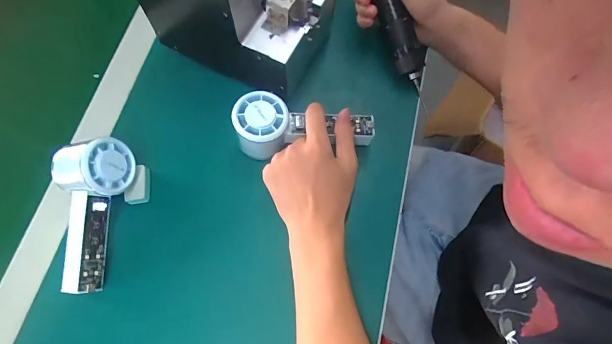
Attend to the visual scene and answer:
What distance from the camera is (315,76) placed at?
1.575ft

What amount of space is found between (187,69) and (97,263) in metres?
0.244

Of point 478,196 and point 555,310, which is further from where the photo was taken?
point 478,196

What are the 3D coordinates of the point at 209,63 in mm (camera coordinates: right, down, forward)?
(-112, -127, 425)

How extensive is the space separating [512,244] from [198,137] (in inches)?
14.68

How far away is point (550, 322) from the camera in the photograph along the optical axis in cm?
22.5

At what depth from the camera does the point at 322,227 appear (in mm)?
341

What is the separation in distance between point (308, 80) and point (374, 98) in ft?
0.347

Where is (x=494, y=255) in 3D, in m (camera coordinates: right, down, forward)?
(0.182, 0.081, 0.353)

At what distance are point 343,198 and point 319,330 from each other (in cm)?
12.5

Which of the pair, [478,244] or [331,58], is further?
[331,58]

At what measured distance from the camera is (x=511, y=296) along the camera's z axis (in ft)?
0.950

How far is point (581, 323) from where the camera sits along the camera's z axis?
202 mm

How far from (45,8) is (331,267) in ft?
3.302

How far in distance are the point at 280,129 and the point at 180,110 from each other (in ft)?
0.544

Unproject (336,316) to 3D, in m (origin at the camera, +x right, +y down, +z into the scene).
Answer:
(0.027, 0.127, 0.321)

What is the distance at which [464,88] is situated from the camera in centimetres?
99.1

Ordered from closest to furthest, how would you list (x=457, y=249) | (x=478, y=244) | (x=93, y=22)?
(x=478, y=244)
(x=457, y=249)
(x=93, y=22)

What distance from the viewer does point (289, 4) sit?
14.88 inches

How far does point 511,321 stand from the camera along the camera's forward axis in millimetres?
256

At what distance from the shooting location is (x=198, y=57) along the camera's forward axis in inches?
16.68

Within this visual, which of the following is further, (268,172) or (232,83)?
(232,83)

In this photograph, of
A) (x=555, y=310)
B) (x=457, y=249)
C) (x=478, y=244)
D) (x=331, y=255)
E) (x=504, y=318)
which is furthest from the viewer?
(x=457, y=249)
